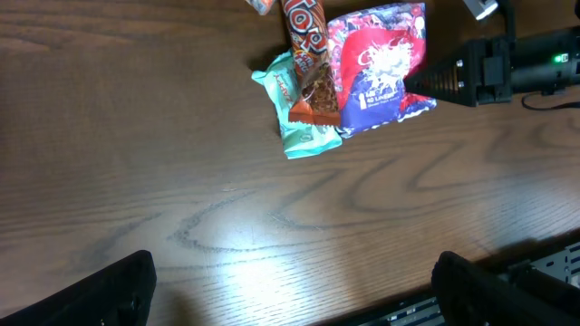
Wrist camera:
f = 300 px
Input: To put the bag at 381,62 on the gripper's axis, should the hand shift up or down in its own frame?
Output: Up.
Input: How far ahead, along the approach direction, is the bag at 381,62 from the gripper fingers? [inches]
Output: ~10.0 inches.
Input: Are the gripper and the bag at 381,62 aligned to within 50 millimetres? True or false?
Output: False.
